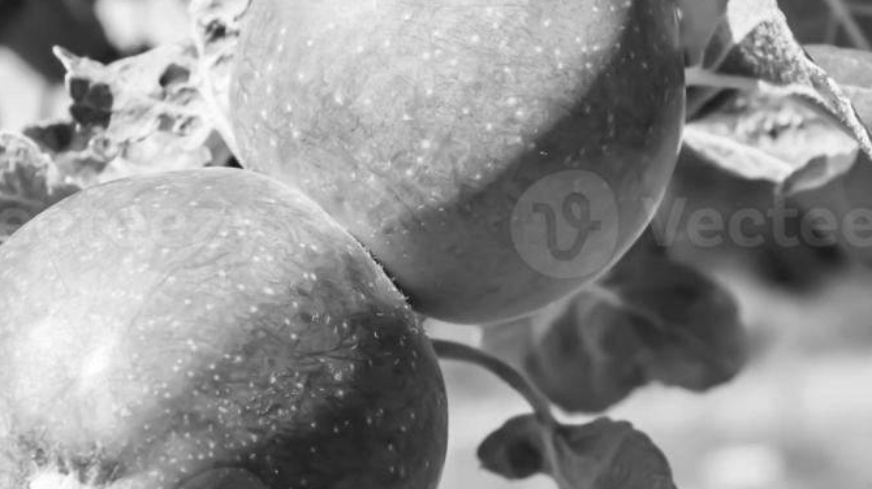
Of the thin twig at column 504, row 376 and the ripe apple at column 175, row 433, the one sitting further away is the thin twig.
